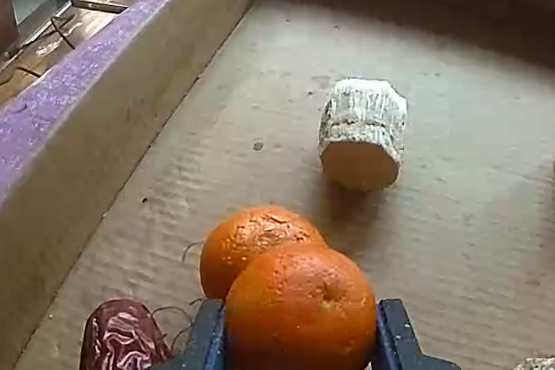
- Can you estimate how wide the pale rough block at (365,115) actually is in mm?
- About 26 millimetres
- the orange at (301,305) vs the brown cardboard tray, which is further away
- The brown cardboard tray
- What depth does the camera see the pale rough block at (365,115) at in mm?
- About 170 millimetres
